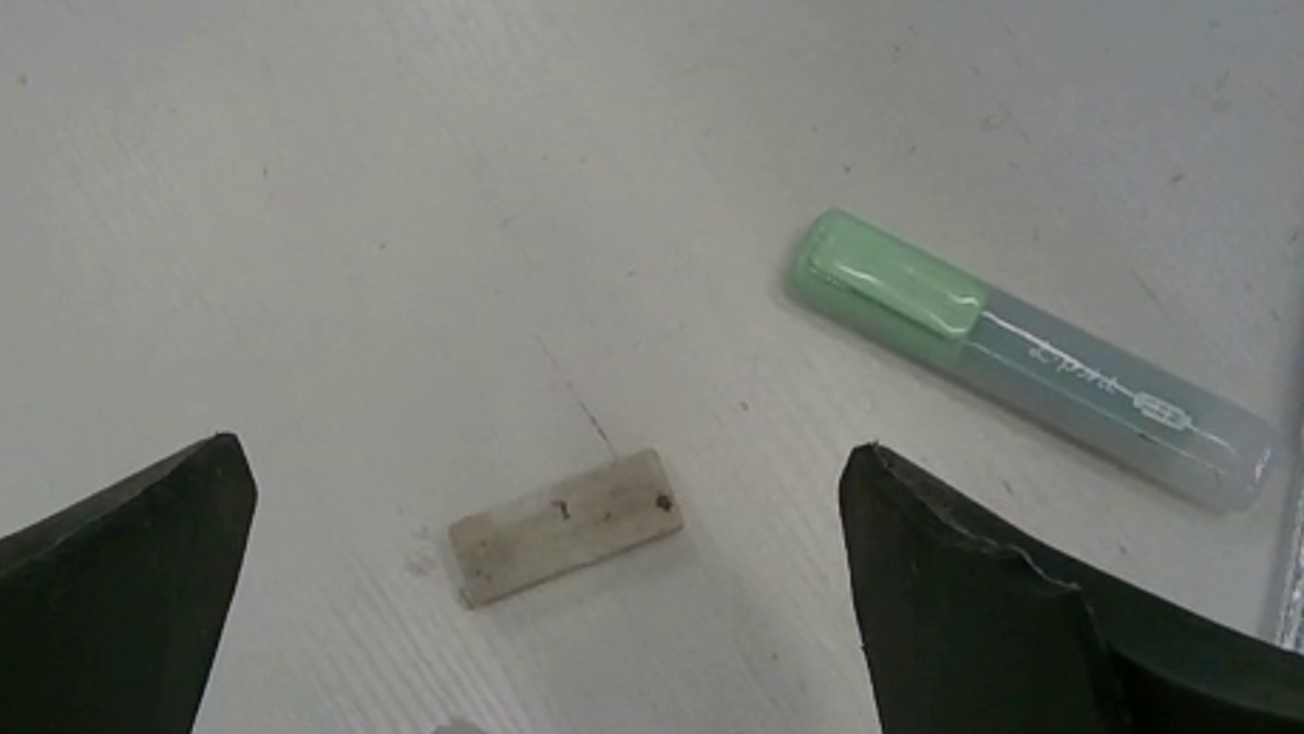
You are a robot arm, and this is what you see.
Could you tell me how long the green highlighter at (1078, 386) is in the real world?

0.117 m

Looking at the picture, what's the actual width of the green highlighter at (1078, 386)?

0.024 m

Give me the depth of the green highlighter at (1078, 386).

0.257 m

